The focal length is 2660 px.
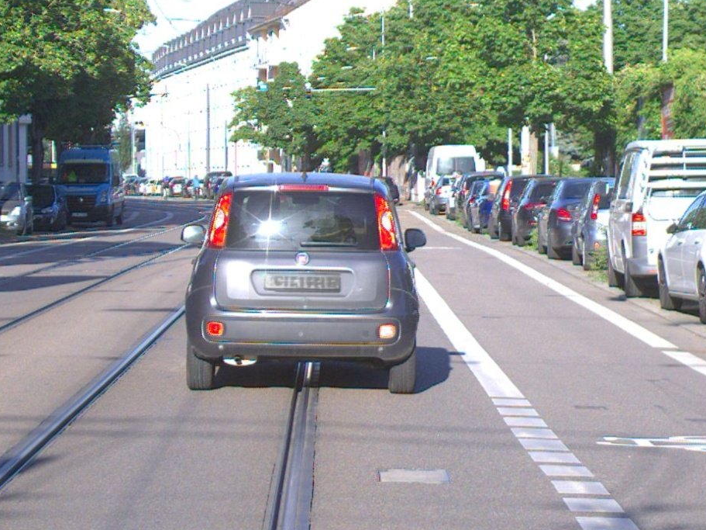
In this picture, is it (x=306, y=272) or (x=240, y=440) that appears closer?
(x=240, y=440)

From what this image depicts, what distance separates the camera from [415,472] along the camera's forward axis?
1369 cm

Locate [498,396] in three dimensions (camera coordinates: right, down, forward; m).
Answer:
(1.01, 0.90, 18.49)

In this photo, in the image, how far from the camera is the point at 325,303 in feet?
57.4

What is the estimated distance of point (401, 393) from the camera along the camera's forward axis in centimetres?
1836

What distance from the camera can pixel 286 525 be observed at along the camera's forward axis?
11.6 m

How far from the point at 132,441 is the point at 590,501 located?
11.0 feet

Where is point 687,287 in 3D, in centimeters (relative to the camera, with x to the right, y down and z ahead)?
(394, 26, 3128)

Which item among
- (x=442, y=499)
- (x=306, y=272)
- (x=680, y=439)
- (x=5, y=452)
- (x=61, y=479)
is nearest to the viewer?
(x=442, y=499)

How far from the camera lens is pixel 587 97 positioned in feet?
218

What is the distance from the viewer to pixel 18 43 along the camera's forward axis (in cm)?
6948

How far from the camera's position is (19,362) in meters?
20.9

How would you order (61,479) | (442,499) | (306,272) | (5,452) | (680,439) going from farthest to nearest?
1. (306,272)
2. (680,439)
3. (5,452)
4. (61,479)
5. (442,499)

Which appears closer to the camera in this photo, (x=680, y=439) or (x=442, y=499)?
(x=442, y=499)

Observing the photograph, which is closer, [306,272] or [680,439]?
[680,439]

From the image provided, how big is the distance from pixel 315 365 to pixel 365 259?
1146mm

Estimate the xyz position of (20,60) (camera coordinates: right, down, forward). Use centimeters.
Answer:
(-880, -538, 7028)

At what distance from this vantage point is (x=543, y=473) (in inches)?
544

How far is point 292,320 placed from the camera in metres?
17.4

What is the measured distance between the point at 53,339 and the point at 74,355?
6.96ft

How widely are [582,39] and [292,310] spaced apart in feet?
163

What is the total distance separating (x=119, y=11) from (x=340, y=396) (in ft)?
175

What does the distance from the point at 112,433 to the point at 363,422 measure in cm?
160
